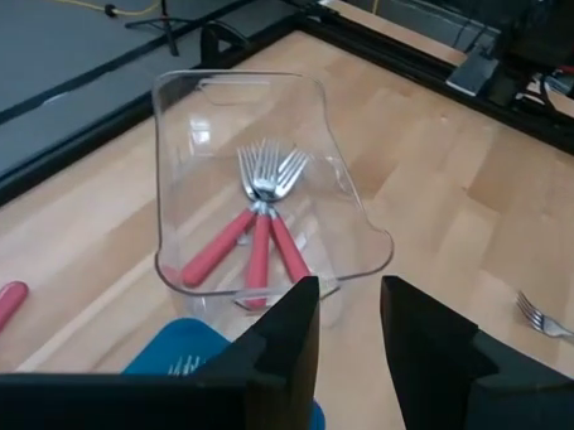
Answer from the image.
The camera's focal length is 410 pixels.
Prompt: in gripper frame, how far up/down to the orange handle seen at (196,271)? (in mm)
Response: You'd move 115 mm down.

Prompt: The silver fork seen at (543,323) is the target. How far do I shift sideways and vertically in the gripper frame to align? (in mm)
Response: It's 222 mm right and 180 mm down.

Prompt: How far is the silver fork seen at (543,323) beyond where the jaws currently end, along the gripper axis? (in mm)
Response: The silver fork seen at (543,323): 251 mm.

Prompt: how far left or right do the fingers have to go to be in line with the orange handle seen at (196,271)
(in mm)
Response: Estimate: 115 mm left.

